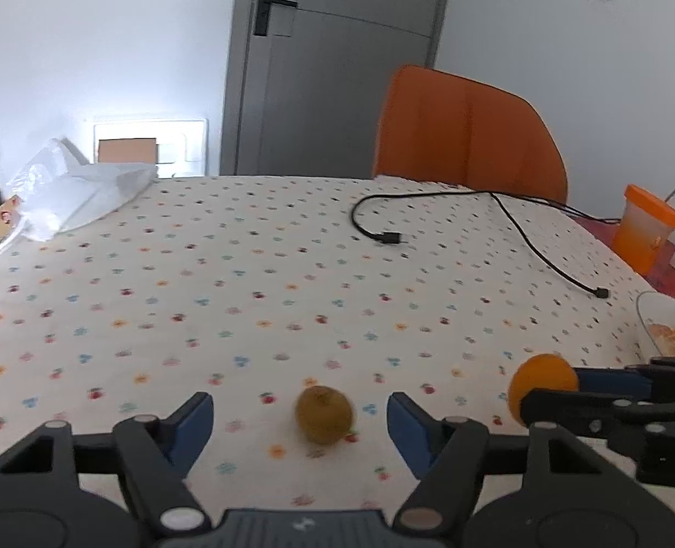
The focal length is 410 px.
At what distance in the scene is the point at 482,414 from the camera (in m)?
0.214

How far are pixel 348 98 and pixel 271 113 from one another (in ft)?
1.096

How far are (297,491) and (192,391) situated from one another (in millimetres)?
74

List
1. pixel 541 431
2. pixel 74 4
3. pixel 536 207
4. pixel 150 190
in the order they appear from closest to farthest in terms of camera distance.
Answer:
pixel 541 431, pixel 150 190, pixel 536 207, pixel 74 4

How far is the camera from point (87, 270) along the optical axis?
254 millimetres

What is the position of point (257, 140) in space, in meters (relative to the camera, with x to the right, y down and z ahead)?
(-0.323, -0.557, 1.605)

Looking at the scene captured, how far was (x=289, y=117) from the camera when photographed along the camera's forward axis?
62.83 inches

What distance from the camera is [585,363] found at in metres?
0.273

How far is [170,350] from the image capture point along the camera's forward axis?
0.695 ft

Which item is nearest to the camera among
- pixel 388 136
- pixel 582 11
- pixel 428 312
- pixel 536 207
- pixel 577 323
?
pixel 428 312

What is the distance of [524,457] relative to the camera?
83 millimetres

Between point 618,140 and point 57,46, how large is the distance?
1903 mm

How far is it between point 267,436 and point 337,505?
0.155ft

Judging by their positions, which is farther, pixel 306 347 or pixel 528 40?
pixel 528 40

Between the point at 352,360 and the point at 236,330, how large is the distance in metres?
0.071

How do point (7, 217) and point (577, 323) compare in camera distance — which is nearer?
point (577, 323)

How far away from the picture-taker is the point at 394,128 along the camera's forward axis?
655 mm

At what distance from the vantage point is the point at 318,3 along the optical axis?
1.361m

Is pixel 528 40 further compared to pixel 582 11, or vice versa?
pixel 528 40

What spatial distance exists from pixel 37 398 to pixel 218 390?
3.89 inches

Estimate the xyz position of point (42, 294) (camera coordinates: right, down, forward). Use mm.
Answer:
(-198, 11, 223)

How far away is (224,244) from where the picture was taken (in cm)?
31.7

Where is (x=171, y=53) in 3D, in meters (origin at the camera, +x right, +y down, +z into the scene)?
(-0.612, -0.859, 1.306)
